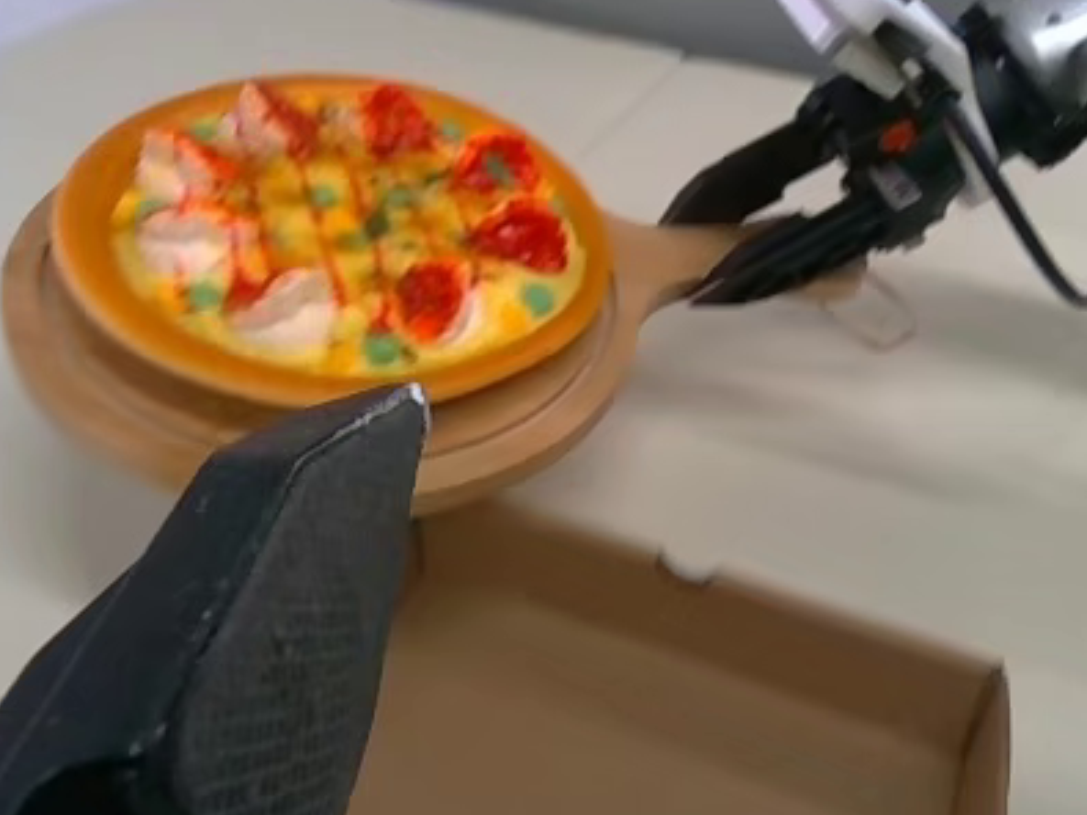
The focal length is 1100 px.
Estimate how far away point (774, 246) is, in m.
0.385
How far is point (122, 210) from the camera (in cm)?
31.9
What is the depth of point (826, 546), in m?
0.382
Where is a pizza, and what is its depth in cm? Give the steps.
Pixel: (345, 229)
Opposite edges: (115, 218), (582, 243)
Apparent size = sqrt((582 - 115)**2 + (243 - 218)**2) = 468 px
True size ~ 13.7 cm
Distance from the camera = focal length * true size / apparent size = 1100 * 13.7 / 468 = 32.2 cm
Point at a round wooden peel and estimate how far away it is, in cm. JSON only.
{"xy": [111, 400], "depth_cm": 28.7}
